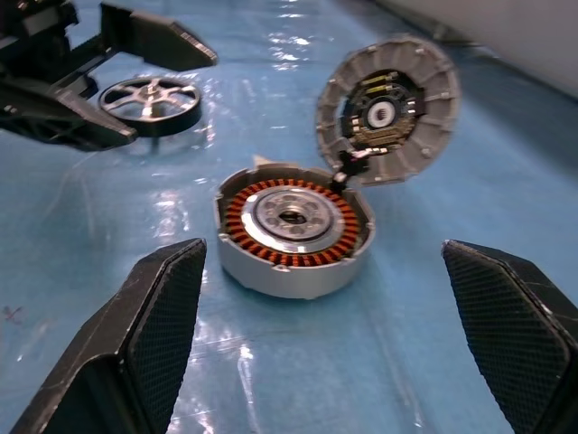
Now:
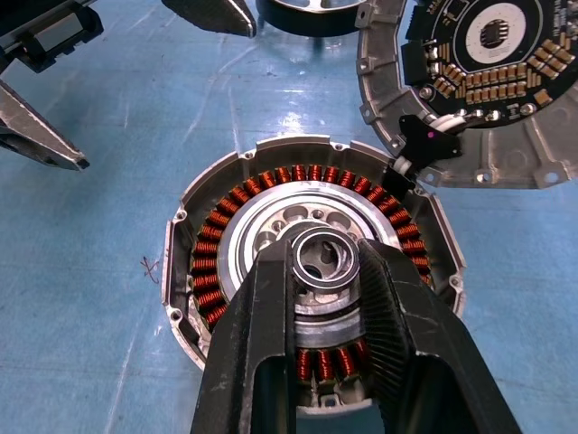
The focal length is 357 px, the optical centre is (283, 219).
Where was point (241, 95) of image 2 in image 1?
[93, 182]
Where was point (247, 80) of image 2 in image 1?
[98, 172]
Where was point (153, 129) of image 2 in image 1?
[14, 214]
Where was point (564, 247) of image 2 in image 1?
hidden
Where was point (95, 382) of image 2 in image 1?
out of view
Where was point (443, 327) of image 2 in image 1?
on the gripper
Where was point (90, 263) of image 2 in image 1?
out of view
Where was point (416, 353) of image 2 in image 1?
on the gripper
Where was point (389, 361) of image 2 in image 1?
on the gripper
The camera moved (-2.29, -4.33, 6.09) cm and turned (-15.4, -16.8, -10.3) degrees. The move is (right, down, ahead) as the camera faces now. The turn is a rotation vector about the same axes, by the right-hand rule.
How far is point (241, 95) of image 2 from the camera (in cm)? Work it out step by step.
In image 1: (93, 182)
Lens distortion: small
Without the rotation = (93, 182) rotated by (15.4, 16.8, 10.3) degrees = (221, 65)
Parallax in y = 65 - 95 = -30 px
Pixels from centre = 65 - 219 = -154 px
Depth = (focal length × move down - pixels from centre × move ahead) / parallax = (357 × (-4.33) - (-154) × 6.09) / (-30) = (-1545.81 - (-937.86)) / (-30) = -607.95 / (-30) = 20.3 cm
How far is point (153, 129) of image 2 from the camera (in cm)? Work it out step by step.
In image 1: (14, 214)
Lens distortion: small
Without the rotation = (14, 214) rotated by (15.4, 16.8, 10.3) degrees = (155, 88)
Parallax in y = 88 - 129 = -41 px
Pixels from centre = 88 - 219 = -131 px
Depth = (focal length × move down - pixels from centre × move ahead) / parallax = (357 × (-4.33) - (-131) × 6.09) / (-41) = (-1545.81 - (-797.79)) / (-41) = -748.02 / (-41) = 18.2 cm
